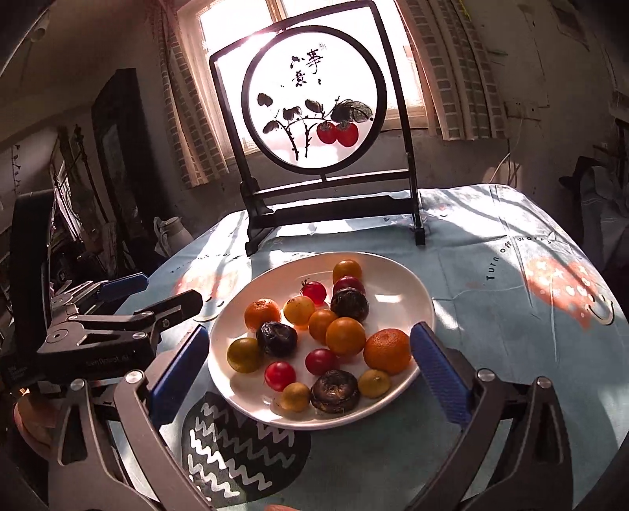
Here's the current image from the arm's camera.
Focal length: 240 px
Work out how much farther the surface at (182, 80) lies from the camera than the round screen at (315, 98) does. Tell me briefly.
The surface at (182, 80) is 0.497 m farther back.

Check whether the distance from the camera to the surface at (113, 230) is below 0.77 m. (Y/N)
N

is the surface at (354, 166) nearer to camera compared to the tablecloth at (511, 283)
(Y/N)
N

